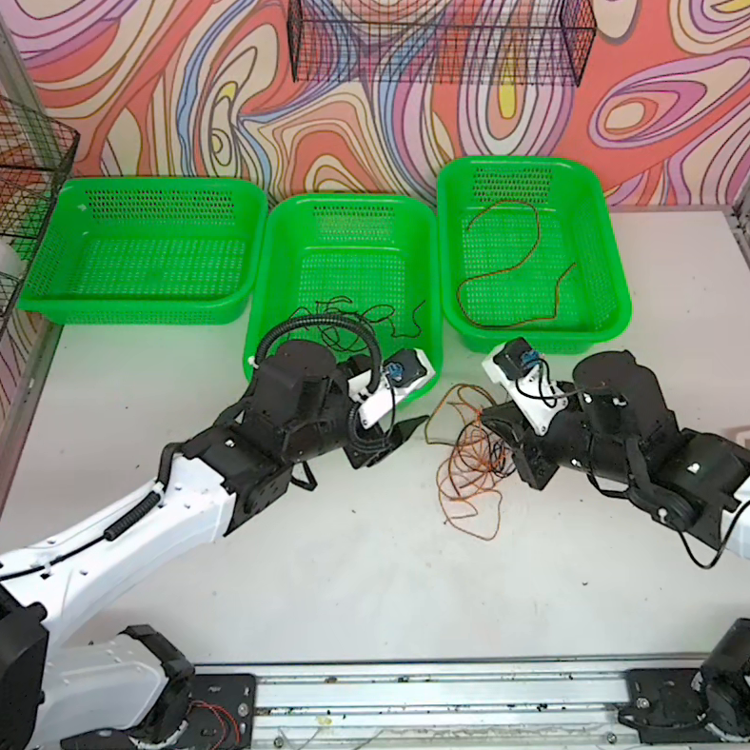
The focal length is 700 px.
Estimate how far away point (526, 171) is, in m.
1.210
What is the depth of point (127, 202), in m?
1.170
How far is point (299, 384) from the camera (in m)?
0.618
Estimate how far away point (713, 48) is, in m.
1.056
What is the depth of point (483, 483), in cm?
90.0
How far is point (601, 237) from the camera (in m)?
1.087
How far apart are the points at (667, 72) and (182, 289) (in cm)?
83.6
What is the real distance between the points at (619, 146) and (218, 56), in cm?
67.1
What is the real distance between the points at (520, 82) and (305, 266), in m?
0.453
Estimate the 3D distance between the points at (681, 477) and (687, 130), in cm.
76.8
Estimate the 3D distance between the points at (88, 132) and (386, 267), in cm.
53.6
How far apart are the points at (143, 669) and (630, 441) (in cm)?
46.8
